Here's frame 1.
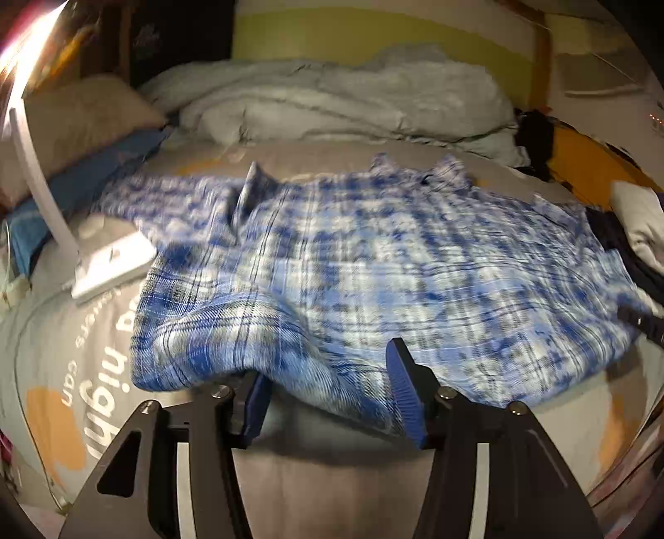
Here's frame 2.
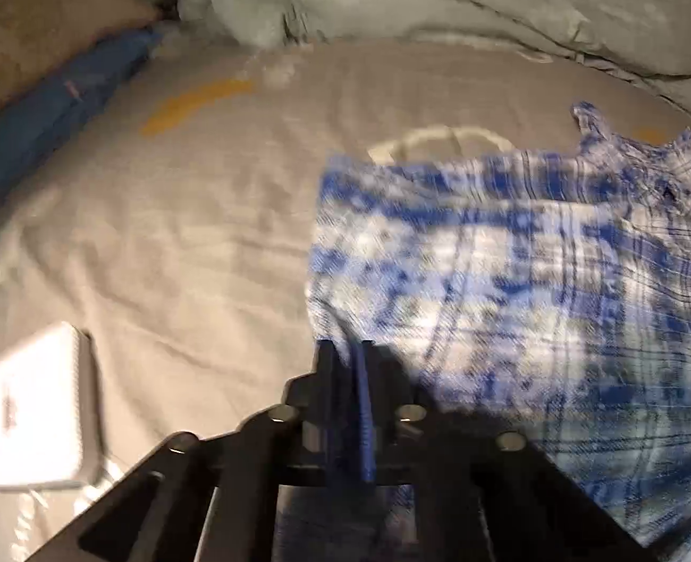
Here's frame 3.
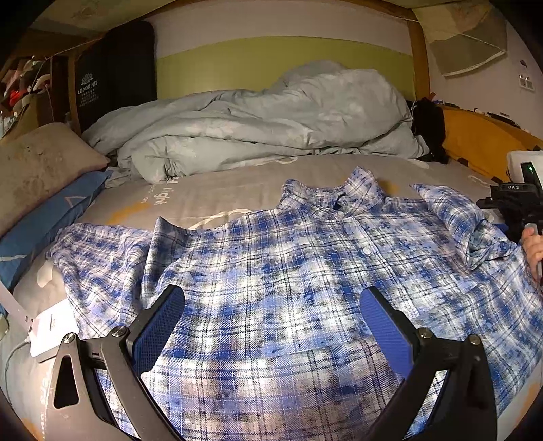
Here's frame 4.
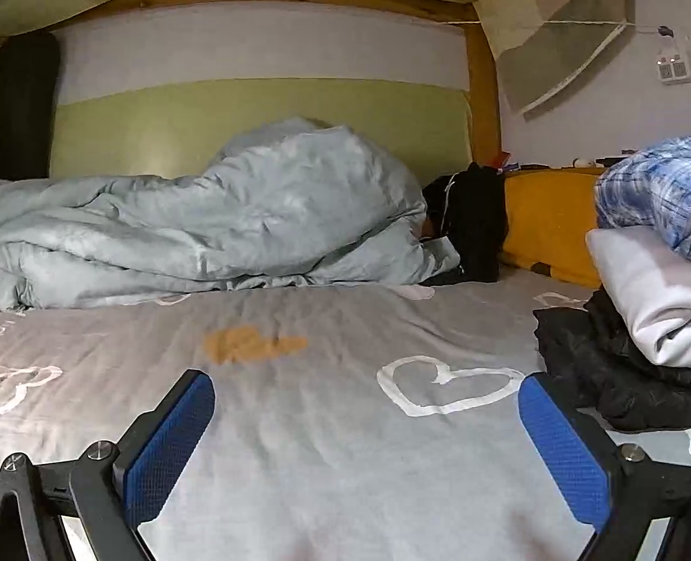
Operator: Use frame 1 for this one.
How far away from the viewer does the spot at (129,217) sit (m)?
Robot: roughly 0.311 m
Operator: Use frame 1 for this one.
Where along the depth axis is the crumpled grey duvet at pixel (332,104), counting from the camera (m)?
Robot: roughly 0.569 m
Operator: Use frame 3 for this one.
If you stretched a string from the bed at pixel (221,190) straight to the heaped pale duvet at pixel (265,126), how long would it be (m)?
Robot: roughly 0.249 m
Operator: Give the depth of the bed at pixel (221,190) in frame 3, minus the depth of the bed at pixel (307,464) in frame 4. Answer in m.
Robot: 0.268 m
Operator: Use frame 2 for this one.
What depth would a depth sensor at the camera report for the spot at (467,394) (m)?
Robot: roughly 0.108 m
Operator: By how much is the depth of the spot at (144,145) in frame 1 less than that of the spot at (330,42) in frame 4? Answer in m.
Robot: 0.390 m
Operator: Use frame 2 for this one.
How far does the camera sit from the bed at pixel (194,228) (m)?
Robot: roughly 0.182 m
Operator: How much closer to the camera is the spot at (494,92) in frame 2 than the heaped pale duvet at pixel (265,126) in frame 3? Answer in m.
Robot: 0.288 m
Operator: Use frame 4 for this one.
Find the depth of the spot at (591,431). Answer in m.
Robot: roughly 0.069 m
